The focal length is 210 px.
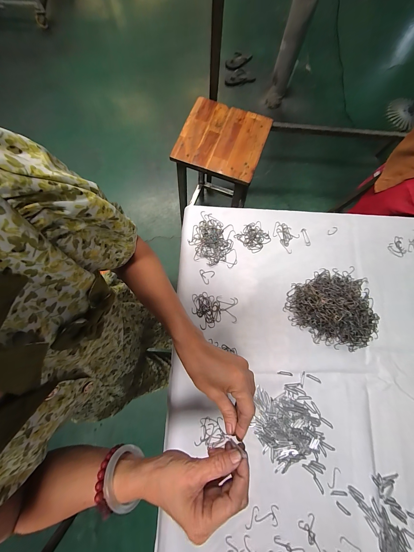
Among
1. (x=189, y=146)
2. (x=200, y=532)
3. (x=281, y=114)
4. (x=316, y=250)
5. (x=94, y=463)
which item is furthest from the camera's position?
(x=281, y=114)

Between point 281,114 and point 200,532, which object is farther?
point 281,114

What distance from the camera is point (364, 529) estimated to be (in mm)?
406

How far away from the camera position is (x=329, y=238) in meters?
0.535

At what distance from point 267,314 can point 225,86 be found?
2.108 m

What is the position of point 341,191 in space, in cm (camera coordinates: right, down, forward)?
(102.8, -64.1, 162.5)

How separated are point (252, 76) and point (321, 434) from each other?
2.372m

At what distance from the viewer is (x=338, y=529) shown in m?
0.409

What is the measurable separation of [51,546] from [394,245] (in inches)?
63.45

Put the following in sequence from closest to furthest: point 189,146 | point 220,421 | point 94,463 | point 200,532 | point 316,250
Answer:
point 200,532 < point 94,463 < point 220,421 < point 316,250 < point 189,146

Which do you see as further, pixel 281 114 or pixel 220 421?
pixel 281 114

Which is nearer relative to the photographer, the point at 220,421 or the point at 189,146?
the point at 220,421

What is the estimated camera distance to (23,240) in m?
0.155

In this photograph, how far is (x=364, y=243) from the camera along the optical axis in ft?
1.757

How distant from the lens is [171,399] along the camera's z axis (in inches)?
18.08

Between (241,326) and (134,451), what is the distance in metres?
0.290

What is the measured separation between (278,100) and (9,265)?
6.885 feet

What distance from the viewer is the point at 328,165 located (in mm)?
1610

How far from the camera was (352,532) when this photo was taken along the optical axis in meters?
0.409

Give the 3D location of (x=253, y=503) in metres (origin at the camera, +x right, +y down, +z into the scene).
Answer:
(0.090, 0.443, 0.415)

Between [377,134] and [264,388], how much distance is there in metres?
1.555

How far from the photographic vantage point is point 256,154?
781mm

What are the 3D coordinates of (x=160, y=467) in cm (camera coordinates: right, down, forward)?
(-5.2, 21.6, 24.0)
